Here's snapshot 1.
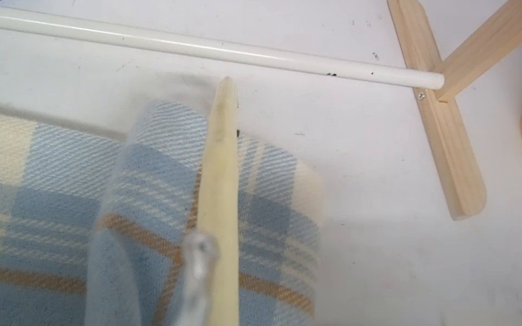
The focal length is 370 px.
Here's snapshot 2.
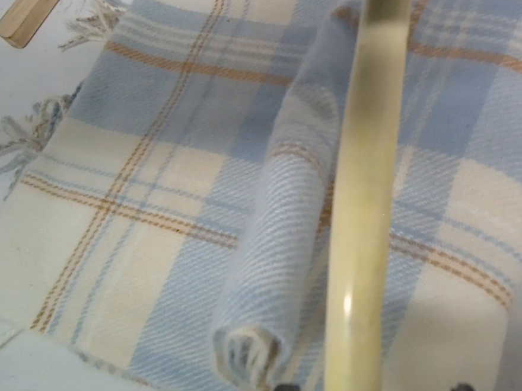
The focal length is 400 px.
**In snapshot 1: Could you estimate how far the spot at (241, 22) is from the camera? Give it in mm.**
The distance between the lens and the spot at (241, 22) is 329 millimeters.

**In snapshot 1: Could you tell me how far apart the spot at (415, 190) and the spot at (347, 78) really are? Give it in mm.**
The estimated distance from the spot at (347, 78) to the spot at (415, 190) is 103 millimeters.

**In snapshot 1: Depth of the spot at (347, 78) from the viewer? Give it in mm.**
From where the picture was taken, the spot at (347, 78) is about 330 millimeters away.

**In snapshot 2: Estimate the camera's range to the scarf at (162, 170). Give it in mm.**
The camera sees the scarf at (162, 170) at a depth of 258 millimeters.

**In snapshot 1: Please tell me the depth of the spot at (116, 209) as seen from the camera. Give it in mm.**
From where the picture was taken, the spot at (116, 209) is about 174 millimeters away.

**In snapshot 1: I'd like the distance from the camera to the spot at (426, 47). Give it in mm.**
As far as I can tell, the spot at (426, 47) is 374 millimeters from the camera.

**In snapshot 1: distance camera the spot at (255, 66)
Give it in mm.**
The spot at (255, 66) is at a depth of 310 millimeters.

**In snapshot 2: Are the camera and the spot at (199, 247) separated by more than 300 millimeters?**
Nope

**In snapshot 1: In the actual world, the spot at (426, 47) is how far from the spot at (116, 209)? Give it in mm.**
A straight line from the spot at (426, 47) to the spot at (116, 209) would be 324 millimeters long.

